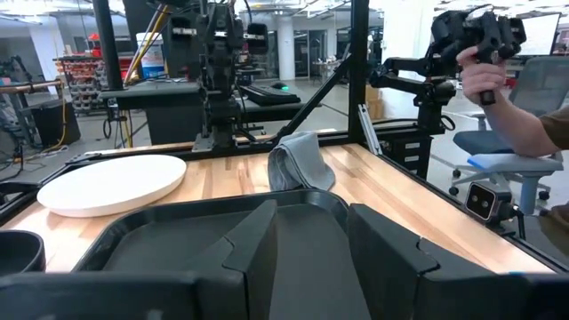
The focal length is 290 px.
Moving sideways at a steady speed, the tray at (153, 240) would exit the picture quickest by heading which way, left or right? left
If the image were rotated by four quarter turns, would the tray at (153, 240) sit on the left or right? left
